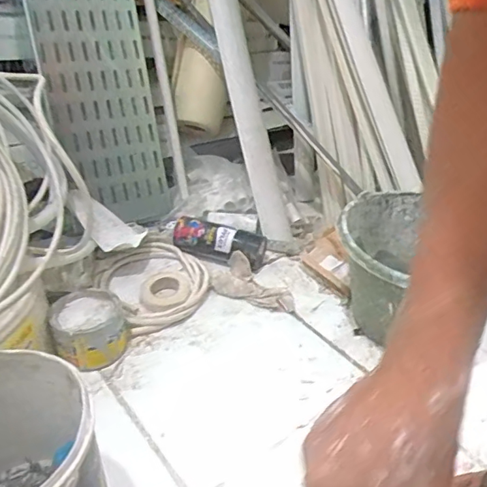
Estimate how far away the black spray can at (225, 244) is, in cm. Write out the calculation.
Opposite edges: (172, 231), (265, 255)
Actual span ~ 17.6 cm
Span in the image = sqrt((265 - 172)**2 + (255 - 231)**2) = 96 px
Focal length ~ 500 px
Depth = focal length * actual span / span in the image = 500 * 17.6 / 96 = 91.7 cm
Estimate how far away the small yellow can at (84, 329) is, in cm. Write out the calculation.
Opposite edges: (89, 288), (89, 370)
Actual span ~ 12.1 cm
Span in the image = 370 - 288 = 82 px
Depth = focal length * actual span / span in the image = 500 * 12.1 / 82 = 73.8 cm
